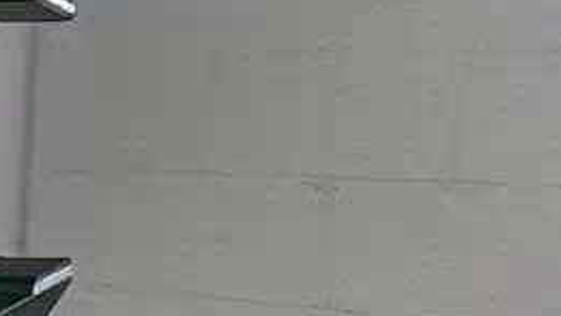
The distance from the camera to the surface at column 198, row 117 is 1.13 meters.
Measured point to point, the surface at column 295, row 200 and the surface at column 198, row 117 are 0.31 meters apart.
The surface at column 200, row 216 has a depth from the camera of 1.12 meters.
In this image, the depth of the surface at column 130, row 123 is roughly 1.17 meters.
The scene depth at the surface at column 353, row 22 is 1.05 meters.
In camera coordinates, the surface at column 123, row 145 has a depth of 1.17 meters.
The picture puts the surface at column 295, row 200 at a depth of 1.07 meters.
